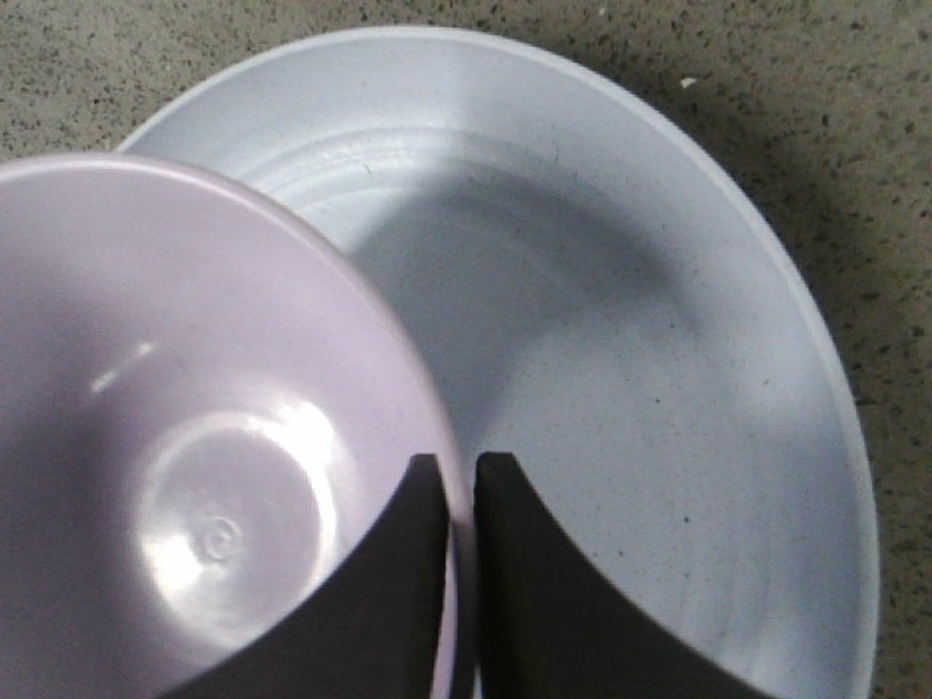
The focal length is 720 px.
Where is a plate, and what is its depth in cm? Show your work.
Location: (613, 321)
Opposite edges: (297, 44), (877, 574)
Apparent span = √((877 - 297)² + (574 - 44)²) = 786 px
Real span ≈ 16.2 cm
Depth = focal length × real span / apparent span = 720 × 16.2 / 786 = 14.8 cm
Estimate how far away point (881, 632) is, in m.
0.138
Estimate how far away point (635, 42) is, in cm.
18.5
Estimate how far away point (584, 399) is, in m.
0.163
